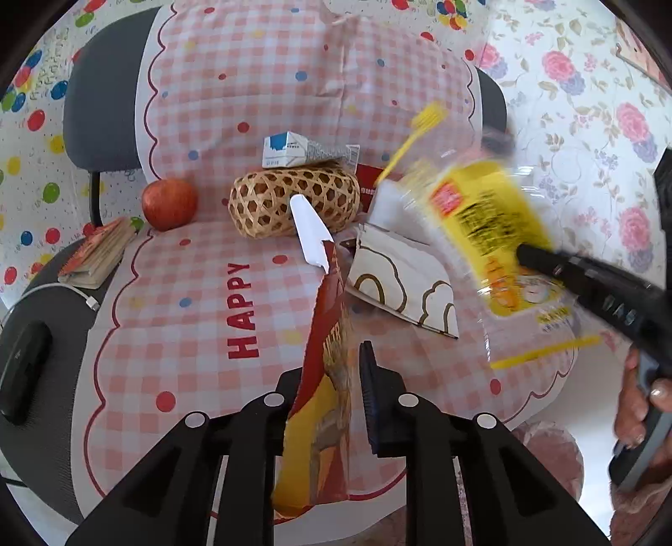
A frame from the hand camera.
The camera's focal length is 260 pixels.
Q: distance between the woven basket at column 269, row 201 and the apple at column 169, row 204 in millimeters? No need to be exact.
157 millimeters
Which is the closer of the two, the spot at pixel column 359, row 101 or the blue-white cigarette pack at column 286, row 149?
The blue-white cigarette pack at column 286, row 149
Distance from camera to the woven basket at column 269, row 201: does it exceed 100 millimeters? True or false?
True
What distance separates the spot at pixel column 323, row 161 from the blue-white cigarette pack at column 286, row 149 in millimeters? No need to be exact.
48 millimeters
